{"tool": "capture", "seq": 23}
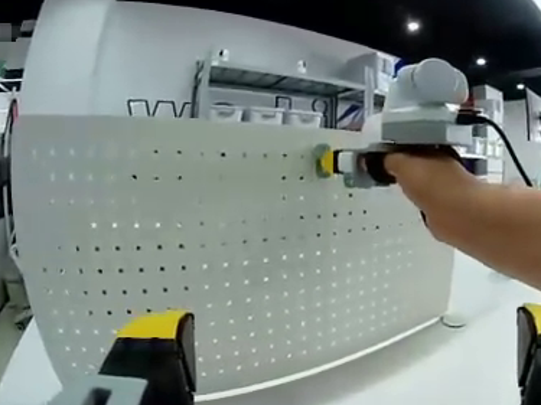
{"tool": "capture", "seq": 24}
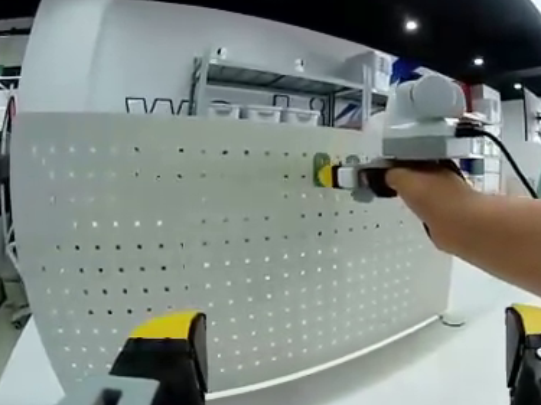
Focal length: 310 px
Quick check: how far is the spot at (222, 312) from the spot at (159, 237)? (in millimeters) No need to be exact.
approx. 120mm
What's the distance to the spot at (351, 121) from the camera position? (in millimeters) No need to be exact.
approx. 3095mm
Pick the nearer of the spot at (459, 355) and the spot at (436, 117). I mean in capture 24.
the spot at (436, 117)
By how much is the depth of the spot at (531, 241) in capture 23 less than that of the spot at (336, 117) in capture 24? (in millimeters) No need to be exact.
3021mm
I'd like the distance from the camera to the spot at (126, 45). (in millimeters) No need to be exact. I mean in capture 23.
approx. 2290mm
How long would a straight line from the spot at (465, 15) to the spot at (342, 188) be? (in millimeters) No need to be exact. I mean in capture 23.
approx. 3623mm
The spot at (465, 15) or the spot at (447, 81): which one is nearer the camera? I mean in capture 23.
the spot at (447, 81)
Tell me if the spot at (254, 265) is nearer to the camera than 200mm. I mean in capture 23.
no
